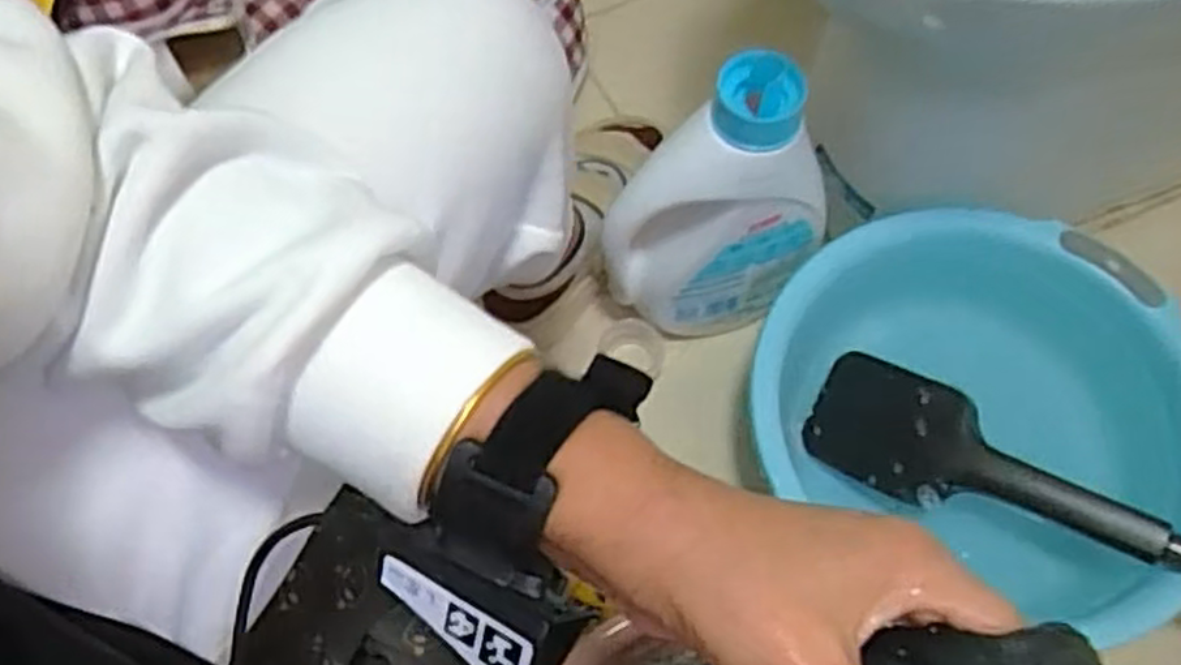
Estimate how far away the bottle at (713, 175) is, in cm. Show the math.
Edge pixels: (805, 76), (623, 304)
True span ≈ 21.5 cm
Span in the image = √((805 − 623)² + (304 − 76)²) = 292 px
Focal length ≈ 940 px
Distance = focal length × true span ÷ span in the image = 940 × 21.5 ÷ 292 = 69.2 cm
